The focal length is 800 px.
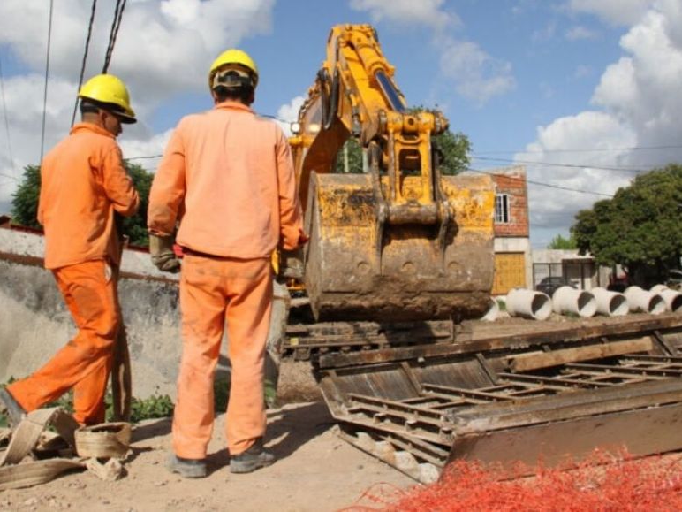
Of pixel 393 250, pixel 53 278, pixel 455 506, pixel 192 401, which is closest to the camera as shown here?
pixel 455 506

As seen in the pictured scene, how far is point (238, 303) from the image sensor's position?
4.13 m

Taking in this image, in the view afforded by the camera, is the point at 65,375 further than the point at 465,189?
No

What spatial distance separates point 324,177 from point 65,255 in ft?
6.20

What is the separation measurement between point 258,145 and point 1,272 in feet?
9.97

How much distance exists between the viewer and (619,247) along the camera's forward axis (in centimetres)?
3449

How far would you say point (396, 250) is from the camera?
5.45 meters

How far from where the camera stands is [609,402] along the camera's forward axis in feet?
12.1

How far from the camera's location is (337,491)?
142 inches

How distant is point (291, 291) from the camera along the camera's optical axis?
901 centimetres

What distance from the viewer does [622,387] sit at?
3.86 metres

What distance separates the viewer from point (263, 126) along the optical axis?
4287 millimetres

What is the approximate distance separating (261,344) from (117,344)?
1335 millimetres

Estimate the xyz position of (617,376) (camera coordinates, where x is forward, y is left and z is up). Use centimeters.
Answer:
(521, -180, -78)

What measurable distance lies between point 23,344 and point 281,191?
312cm

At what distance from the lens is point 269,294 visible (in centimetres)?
424

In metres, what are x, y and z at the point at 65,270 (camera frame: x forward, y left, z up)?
(4.49, 1.55, -0.08)

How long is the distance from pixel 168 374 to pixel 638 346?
3.80 meters

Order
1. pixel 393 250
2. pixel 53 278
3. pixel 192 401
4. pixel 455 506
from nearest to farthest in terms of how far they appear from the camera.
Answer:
pixel 455 506, pixel 192 401, pixel 393 250, pixel 53 278

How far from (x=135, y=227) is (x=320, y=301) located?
1977 cm

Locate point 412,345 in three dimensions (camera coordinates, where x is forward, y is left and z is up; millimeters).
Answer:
(6729, -605, -750)

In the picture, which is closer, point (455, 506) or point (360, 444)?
point (455, 506)
